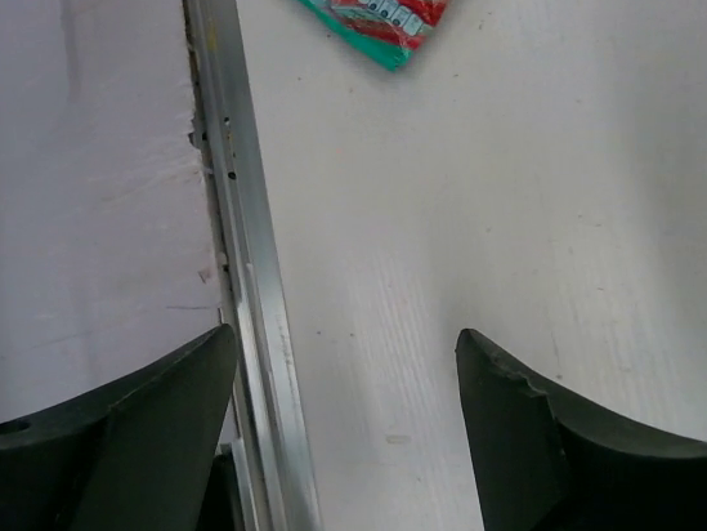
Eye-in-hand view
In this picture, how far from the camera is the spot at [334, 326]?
Around 12.3 inches.
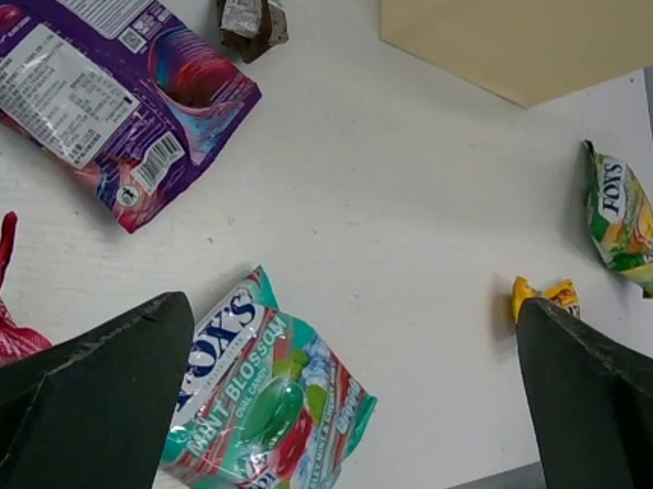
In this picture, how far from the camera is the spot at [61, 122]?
Around 12.4 inches.
